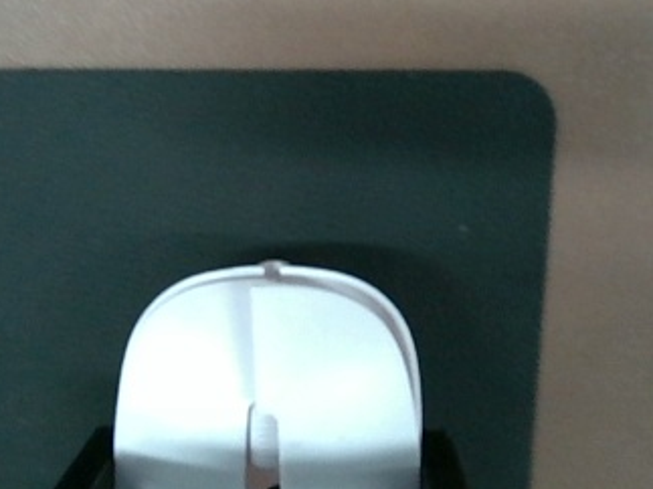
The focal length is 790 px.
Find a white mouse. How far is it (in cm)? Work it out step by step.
Pixel: (269, 382)
Opposite edges: (116, 468), (419, 468)
Span in pixels = 419 - 116 = 303 px
True span ~ 5.3 cm
Depth = focal length * true span / span in pixels = 790 * 5.3 / 303 = 13.8 cm
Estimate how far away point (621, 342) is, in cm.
16.9
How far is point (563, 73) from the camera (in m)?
0.16
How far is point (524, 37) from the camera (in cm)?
15.6
